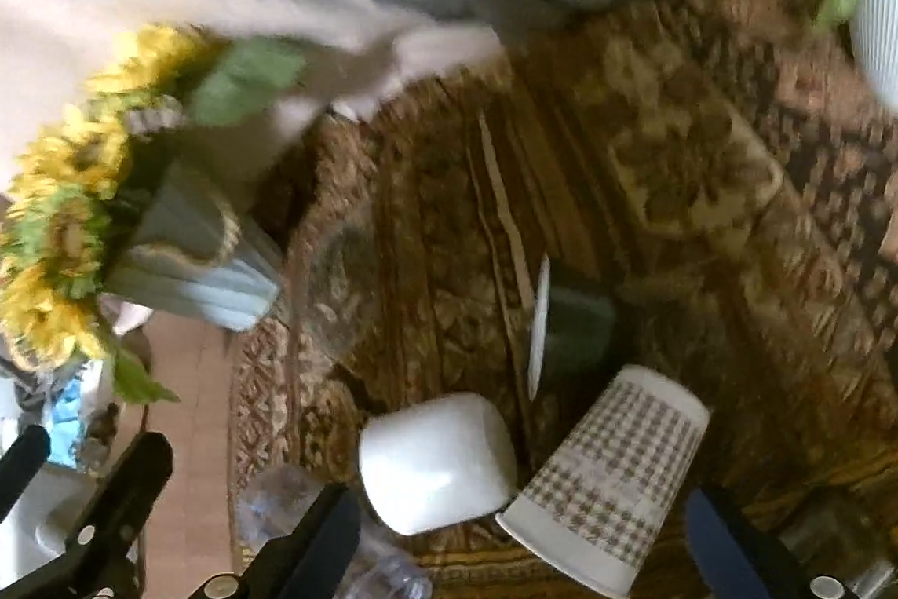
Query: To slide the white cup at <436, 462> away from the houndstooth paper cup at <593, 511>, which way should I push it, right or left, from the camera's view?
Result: left
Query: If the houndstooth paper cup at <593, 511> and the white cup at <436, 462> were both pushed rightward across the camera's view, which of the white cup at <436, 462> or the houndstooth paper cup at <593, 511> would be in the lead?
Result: the houndstooth paper cup
